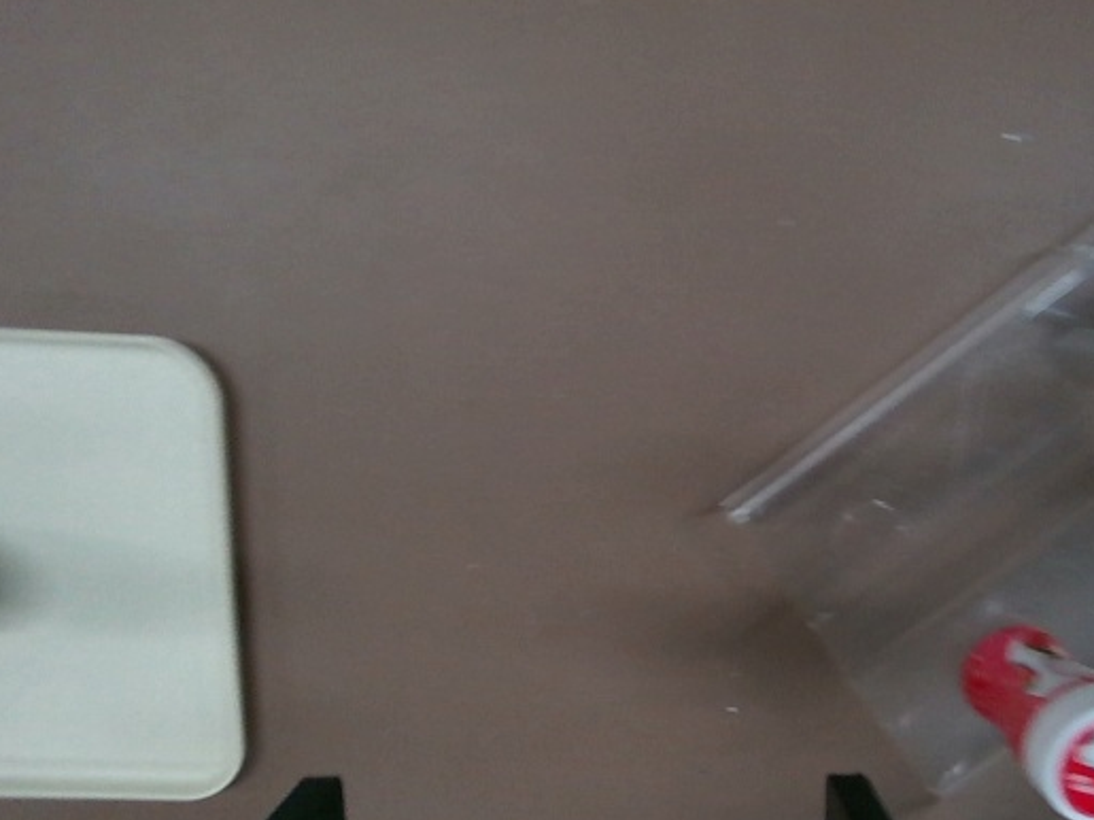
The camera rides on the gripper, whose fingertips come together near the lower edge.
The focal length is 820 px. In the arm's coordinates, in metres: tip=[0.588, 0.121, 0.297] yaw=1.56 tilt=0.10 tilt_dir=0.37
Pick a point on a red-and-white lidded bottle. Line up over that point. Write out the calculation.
Red-and-white lidded bottle: pixel (1071, 727)
Where the gripper would land: (604, 477)
Error right in the picture ≈ 0.176 m
Error up in the picture ≈ -0.069 m
Picture right, in the arm's axes = (cos(yaw), sin(yaw)) = (cos(1.56), sin(1.56)) = (0.011, 1.000)
Picture up, in the arm's axes = (-sin(yaw), cos(yaw)) = (-1.000, 0.011)
Move = error right × picture right + error up × picture up = 0.176 × (0.011, 1.000) + (-0.069) × (-1.000, 0.011) = (0.071, 0.175) m
New position = tip + move = (0.588, 0.121) + (0.071, 0.175) = (0.659, 0.296) m
Distance to move = √(0.071² + 0.175²) = 0.189 m
Already lined up (within 0.02 m)? 0.189 ≥ 0.02, so no
